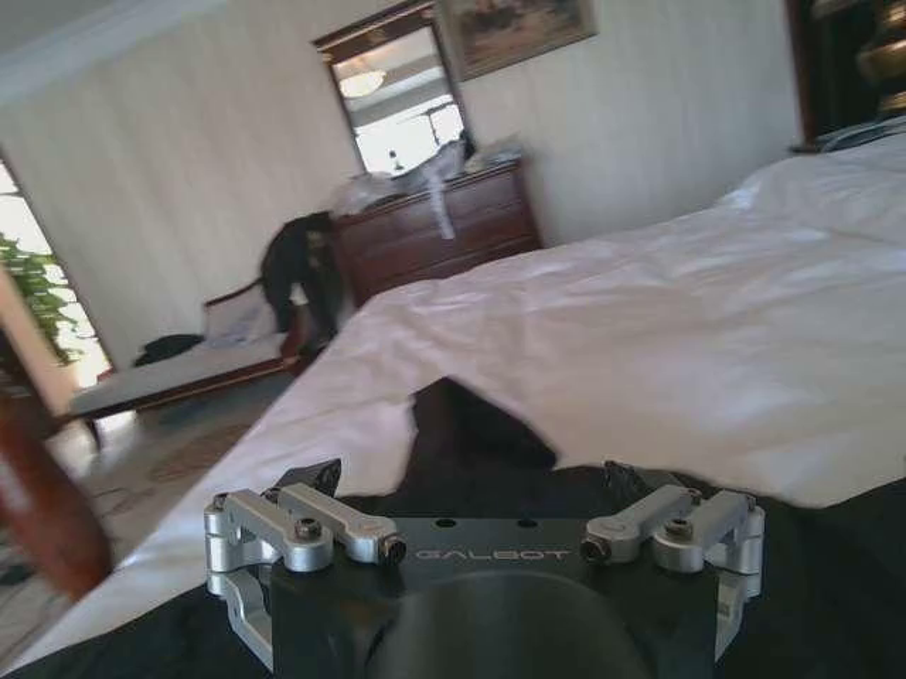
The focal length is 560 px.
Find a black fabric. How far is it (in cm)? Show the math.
Pixel: (171, 345)
Edges: (139, 356), (201, 336)
Apparent size = sqrt((201 - 139)**2 + (356 - 336)**2) = 65 px
Real size ~ 43.0 cm
Depth = focal length * real size / apparent size = 560 * 43.0 / 65 = 370.5 cm
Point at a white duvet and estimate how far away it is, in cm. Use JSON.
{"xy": [722, 345], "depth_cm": 64.9}
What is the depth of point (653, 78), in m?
3.158
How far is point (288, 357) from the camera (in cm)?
314.4
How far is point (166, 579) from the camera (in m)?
0.561
